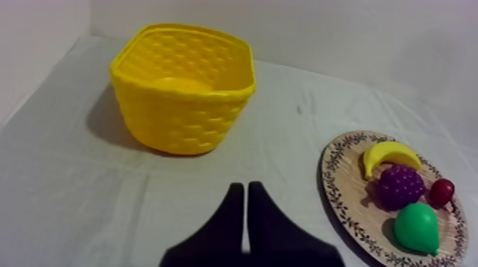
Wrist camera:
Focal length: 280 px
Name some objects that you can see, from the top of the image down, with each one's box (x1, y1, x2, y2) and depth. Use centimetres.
yellow plastic basket: [110, 24, 255, 155]; 50.0 cm
round patterned plate: [321, 131, 468, 267]; 38.1 cm
yellow toy banana: [363, 141, 422, 179]; 44.8 cm
purple toy grapes: [377, 165, 425, 210]; 35.9 cm
red toy cherry: [430, 178, 455, 207]; 38.6 cm
green toy fruit: [394, 203, 440, 255]; 30.1 cm

